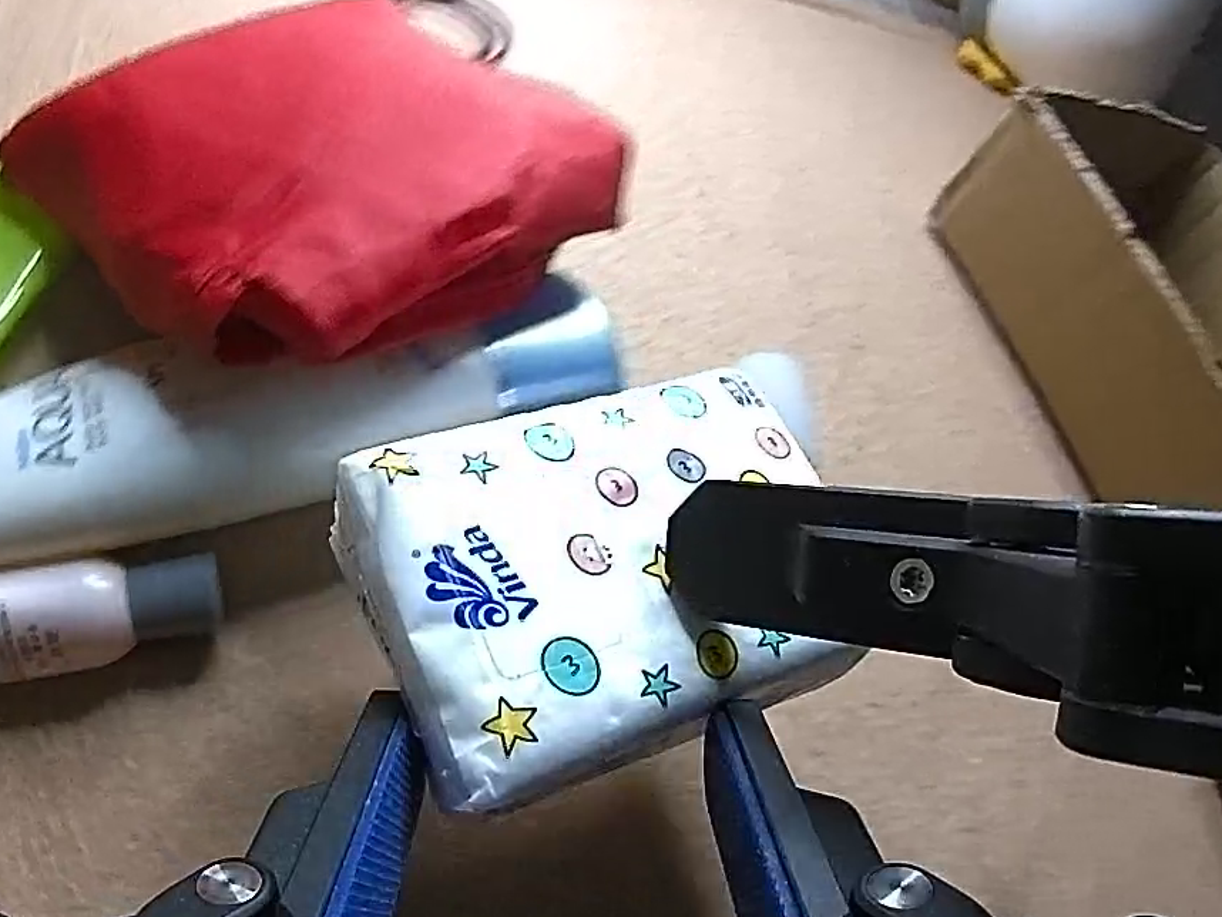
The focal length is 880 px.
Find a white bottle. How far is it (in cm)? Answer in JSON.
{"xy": [134, 470], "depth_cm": 13.7}
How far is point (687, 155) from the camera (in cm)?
26.1
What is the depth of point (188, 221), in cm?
13.9
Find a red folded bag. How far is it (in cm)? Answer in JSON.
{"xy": [319, 185], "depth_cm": 14.3}
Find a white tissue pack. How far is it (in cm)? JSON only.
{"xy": [561, 541], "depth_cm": 12.2}
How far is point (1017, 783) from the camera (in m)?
0.189
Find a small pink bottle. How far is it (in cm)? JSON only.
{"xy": [20, 627], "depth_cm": 12.8}
